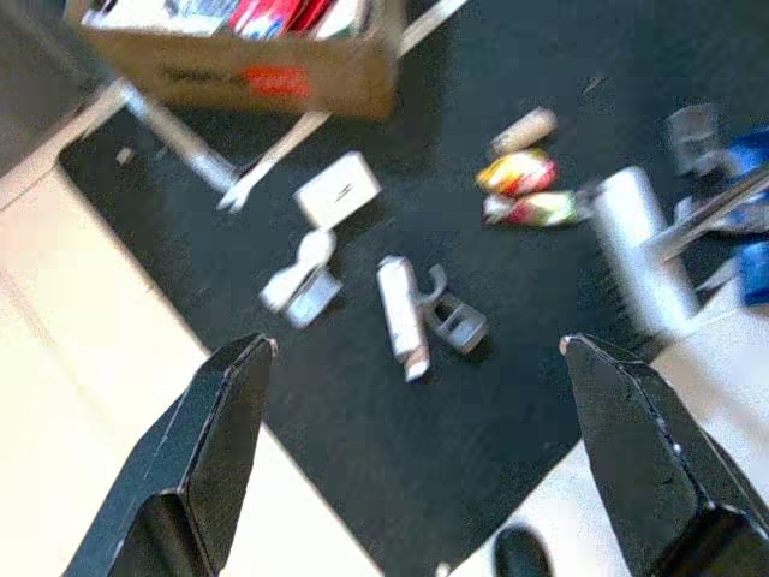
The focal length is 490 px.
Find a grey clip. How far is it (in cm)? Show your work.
Pixel: (452, 319)
Edge pixels: (430, 327), (461, 300)
Apparent size = √((461 − 430)² + (327 − 300)²) = 41 px
True size ≈ 5.7 cm
Distance from the camera = focal length × true size / apparent size = 490 × 5.7 / 41 = 68.1 cm
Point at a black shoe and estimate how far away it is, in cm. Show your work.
Pixel: (519, 553)
Edge pixels: (494, 551), (543, 551)
Apparent size = 543 − 494 = 49 px
True size ≈ 6.2 cm
Distance from the camera = focal length × true size / apparent size = 490 × 6.2 / 49 = 62.0 cm
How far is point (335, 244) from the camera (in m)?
0.746
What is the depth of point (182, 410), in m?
0.076
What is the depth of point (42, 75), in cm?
80.2
